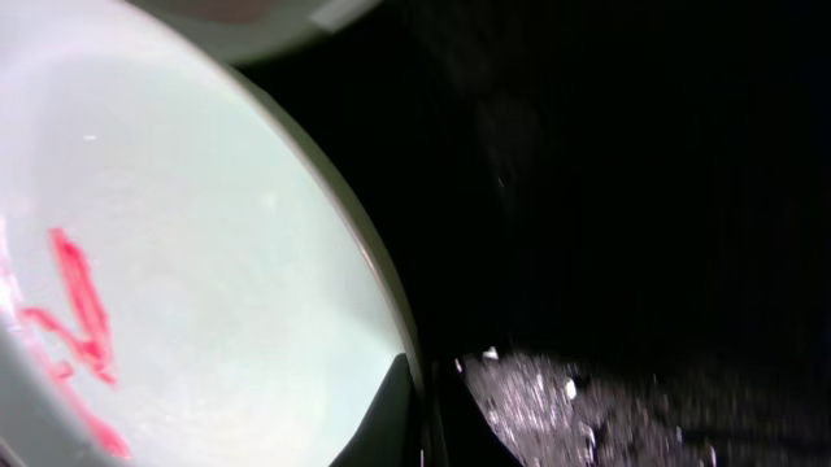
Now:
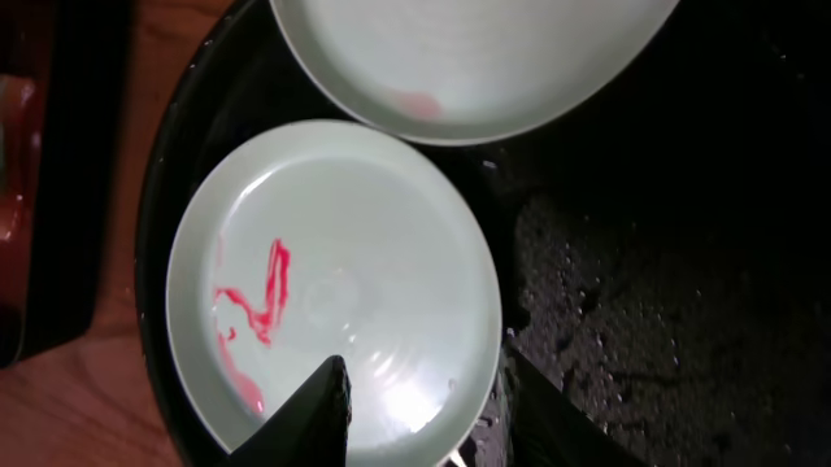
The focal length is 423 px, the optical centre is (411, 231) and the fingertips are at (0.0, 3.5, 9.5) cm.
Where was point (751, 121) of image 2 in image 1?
out of view
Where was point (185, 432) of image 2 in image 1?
out of view
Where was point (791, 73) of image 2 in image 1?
out of view
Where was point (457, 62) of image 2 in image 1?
out of view
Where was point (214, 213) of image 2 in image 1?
out of view
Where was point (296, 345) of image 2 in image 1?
[144, 384]
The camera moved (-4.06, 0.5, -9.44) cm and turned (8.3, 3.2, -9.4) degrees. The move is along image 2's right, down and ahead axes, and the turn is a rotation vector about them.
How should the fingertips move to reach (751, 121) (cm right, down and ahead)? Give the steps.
Same point in image 1: out of view, so can't triangulate
Depth by eye ≈ 16.3 cm
Right of the camera ≈ 13.3 cm
Down from the camera ≈ -4.3 cm
Offset = (right, down, depth) - fingertips = (13.3, -4.3, 16.3) - (0.0, 3.5, 9.5) = (13.3, -7.8, 6.8) cm
Between the fingers? no
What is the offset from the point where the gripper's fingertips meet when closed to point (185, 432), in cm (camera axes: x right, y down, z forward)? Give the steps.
Same point in image 1: out of view, so can't triangulate
Depth by eye ≈ 23.7 cm
Right of the camera ≈ -12.9 cm
Down from the camera ≈ 11.4 cm
Offset = (right, down, depth) - fingertips = (-12.9, 11.4, 23.7) - (0.0, 3.5, 9.5) = (-12.9, 7.9, 14.2) cm
Between the fingers? no
